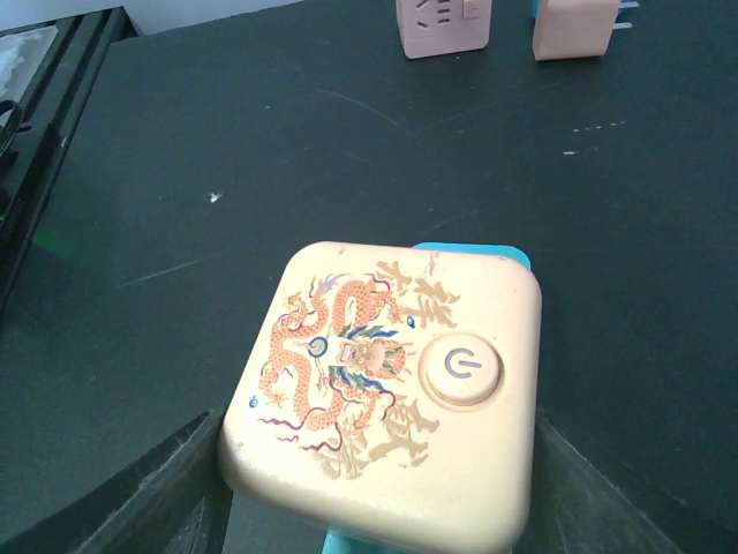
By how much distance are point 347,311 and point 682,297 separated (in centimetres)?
16.5

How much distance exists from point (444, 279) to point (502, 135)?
20.1 centimetres

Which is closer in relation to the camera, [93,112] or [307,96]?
[307,96]

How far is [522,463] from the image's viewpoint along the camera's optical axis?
0.238 feet

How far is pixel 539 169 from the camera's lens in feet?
0.795

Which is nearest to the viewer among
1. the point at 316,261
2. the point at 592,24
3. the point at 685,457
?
the point at 316,261

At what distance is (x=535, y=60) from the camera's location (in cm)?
30.4

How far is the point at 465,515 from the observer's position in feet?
0.224

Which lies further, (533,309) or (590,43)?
(590,43)

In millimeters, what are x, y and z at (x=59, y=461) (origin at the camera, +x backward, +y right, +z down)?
(-180, -124, 73)

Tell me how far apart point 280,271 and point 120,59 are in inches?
12.01

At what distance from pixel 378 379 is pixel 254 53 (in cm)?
35.8

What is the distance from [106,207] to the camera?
0.890ft

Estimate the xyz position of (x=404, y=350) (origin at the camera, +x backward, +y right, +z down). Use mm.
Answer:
(-84, 7, 13)

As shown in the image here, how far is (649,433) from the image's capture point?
0.158 meters

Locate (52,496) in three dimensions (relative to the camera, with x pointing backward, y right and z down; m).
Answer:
(-0.172, -0.121, 0.083)

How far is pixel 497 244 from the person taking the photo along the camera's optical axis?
21.6cm

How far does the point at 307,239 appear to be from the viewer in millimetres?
234

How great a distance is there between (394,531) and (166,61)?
415 millimetres

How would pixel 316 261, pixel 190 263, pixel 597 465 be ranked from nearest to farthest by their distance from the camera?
pixel 597 465, pixel 316 261, pixel 190 263

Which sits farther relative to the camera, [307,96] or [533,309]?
[307,96]

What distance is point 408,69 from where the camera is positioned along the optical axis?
0.317 metres

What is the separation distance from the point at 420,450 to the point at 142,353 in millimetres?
173
